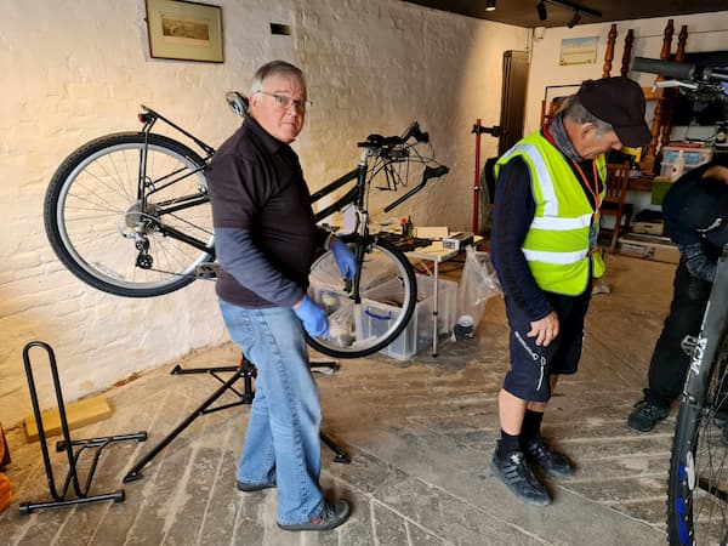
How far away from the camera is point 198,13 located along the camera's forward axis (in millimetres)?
2756

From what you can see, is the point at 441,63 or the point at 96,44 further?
the point at 441,63

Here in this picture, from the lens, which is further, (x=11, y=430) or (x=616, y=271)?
(x=616, y=271)

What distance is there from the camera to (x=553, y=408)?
2623 millimetres

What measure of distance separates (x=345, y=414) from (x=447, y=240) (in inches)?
47.0

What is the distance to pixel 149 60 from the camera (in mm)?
2605

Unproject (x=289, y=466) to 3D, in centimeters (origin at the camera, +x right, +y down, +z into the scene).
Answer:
(-25, 65, 174)

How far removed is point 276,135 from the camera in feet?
4.88

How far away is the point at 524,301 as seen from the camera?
1.66m

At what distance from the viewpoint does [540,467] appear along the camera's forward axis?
7.09 ft

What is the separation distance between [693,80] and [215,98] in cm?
233

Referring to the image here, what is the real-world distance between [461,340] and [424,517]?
162cm

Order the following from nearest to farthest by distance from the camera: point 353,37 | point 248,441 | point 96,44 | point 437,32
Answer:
point 248,441 → point 96,44 → point 353,37 → point 437,32

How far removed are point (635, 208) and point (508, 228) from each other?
5168 mm

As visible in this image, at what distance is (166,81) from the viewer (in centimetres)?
270

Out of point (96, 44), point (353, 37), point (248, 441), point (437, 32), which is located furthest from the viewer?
point (437, 32)

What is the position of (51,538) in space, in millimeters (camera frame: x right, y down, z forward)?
(-1096, 930, 1819)

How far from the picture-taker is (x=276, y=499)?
2000mm

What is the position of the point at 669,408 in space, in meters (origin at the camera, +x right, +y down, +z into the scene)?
(1.47, 0.65, 2.51)

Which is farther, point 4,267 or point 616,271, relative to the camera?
point 616,271

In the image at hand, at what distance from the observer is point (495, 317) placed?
3.79 meters

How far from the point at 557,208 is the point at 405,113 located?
3.16 meters

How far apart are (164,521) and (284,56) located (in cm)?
268
